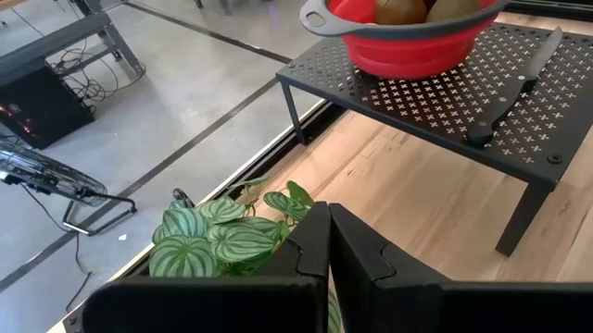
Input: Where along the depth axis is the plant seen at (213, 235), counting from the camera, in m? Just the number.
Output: 0.255
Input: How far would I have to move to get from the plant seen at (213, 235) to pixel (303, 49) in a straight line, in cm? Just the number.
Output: 244.4
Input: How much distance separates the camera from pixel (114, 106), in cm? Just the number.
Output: 252.3
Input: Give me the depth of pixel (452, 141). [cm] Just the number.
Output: 26.6
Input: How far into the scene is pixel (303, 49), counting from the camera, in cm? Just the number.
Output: 246.4
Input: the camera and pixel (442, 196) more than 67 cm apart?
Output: No
